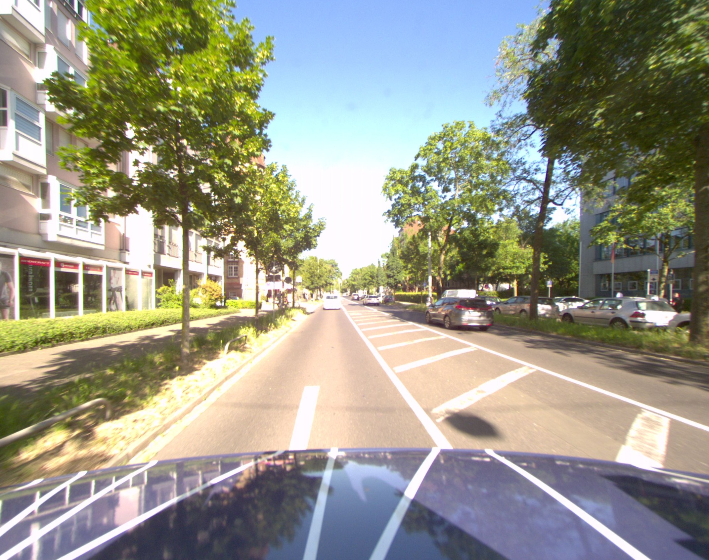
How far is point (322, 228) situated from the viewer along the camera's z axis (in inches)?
690

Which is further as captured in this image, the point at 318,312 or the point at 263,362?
the point at 318,312

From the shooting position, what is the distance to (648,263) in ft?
111

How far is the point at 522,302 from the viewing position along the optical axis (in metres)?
18.3

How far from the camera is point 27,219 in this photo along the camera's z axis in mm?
11927

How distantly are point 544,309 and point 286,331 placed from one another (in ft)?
45.1

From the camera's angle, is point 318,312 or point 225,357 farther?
point 318,312

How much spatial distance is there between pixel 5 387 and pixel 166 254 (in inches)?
681

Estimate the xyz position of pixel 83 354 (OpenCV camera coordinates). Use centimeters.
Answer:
(-671, 183, 688)

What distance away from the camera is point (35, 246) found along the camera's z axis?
12095 millimetres

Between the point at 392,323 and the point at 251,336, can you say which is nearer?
the point at 251,336

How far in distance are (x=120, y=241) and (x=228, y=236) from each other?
38.2 feet

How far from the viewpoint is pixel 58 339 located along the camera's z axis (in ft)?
23.2

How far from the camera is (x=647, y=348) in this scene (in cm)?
864

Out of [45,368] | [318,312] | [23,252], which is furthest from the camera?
[318,312]

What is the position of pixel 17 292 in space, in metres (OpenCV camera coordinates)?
(-11.72, 0.44, 9.64)

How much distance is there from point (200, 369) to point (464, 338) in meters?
8.94

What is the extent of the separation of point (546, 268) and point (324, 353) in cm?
4398

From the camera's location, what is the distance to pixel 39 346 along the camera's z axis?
6.61 meters

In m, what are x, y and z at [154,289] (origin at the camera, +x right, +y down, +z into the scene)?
(-12.34, 0.57, 17.62)

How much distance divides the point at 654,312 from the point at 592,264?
118 feet

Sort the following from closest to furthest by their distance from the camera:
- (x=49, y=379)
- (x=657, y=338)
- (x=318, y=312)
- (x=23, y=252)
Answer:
(x=49, y=379), (x=657, y=338), (x=23, y=252), (x=318, y=312)

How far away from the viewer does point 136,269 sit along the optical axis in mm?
16347
